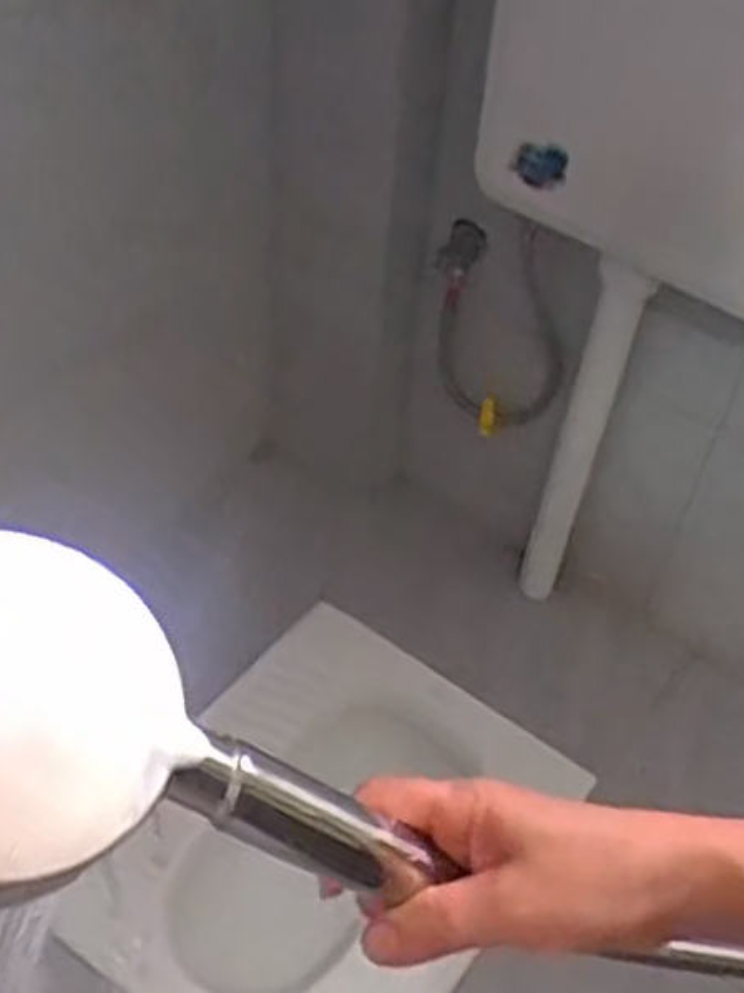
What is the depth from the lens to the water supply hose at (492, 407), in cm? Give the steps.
Edge pixels: (484, 229), (484, 436)
Physical size across the line of sight ≈ 26.2 cm
Size in pixels = 436 - 229 = 207 px
Focal length ≈ 1160 px
Depth = focal length × physical size / size in pixels = 1160 × 26.2 / 207 = 146.8 cm
